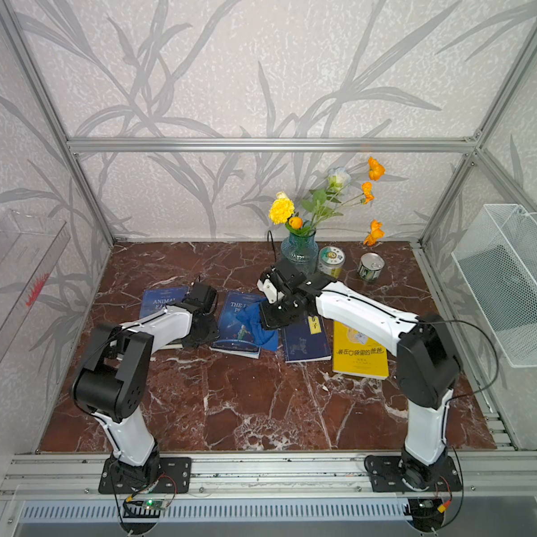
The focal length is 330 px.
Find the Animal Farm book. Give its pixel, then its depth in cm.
(152, 300), 105.5 cm
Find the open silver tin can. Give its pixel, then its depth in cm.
(371, 266), 108.8 cm
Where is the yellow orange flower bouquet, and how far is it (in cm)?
(377, 232), 91.8 cm
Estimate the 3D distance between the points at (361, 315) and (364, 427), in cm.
42.1
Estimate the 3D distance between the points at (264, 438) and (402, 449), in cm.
31.2
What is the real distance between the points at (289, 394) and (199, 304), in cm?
34.9
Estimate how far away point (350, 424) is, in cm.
82.8
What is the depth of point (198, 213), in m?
1.18
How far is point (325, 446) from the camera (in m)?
0.80
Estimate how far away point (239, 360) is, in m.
0.94
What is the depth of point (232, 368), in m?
0.92
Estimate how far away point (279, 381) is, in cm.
89.8
